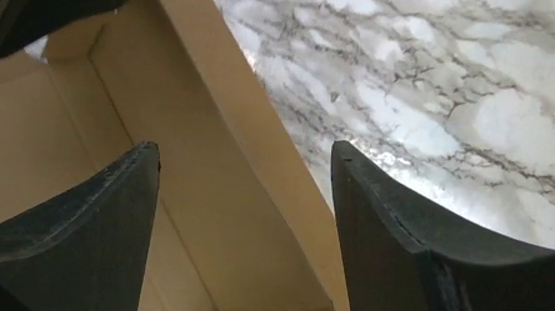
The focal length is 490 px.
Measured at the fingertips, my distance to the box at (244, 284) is 16.1 cm.
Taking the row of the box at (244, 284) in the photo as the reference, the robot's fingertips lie above it.
